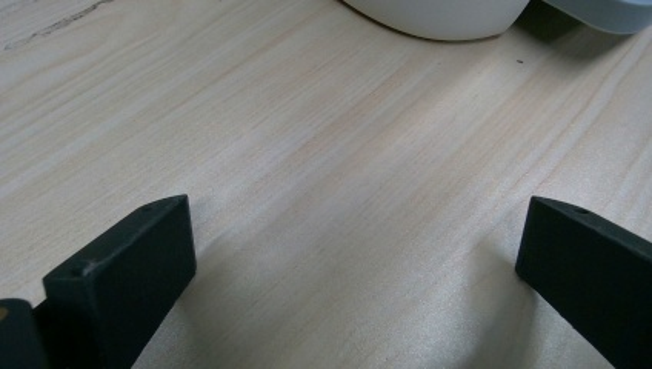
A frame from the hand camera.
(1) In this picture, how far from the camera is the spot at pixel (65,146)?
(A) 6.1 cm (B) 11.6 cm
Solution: B
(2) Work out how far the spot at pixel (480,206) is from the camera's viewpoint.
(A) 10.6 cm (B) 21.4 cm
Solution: A
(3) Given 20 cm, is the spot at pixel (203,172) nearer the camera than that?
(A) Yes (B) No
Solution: A
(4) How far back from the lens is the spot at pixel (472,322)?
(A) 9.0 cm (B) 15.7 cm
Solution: A
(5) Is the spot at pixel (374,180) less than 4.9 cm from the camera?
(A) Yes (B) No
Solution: B
